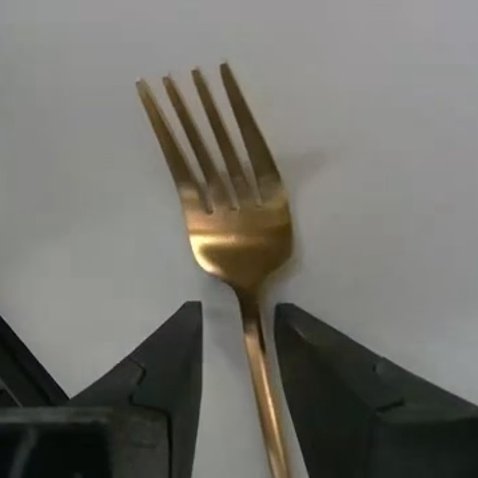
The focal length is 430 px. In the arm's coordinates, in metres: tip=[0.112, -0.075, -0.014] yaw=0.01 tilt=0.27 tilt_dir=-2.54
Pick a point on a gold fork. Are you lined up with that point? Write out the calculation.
Gold fork: at (239, 224)
Going straight down, the gripper lands at: (242, 319)
Error right in the picture ~ -0.001 m
Error up in the picture ~ 0.028 m
Picture right, in the arm's axes = (cos(yaw), sin(yaw)) = (cos(0.01), sin(0.01)) = (1.000, 0.010)
Picture up, in the arm's axes = (-sin(yaw), cos(yaw)) = (-0.010, 1.000)
Move = error right * picture right + error up * picture up = -0.001 * (1.000, 0.010) + 0.028 * (-0.010, 1.000) = (-0.001, 0.028) m
Goal = tip + move = (0.112, -0.075) + (-0.001, 0.028) = (0.111, -0.047) m
Length of the move = sqrt((-0.001)**2 + 0.028**2) = 0.028 m
Lined up (within 0.02 m)? 0.028 >= 0.02, so no
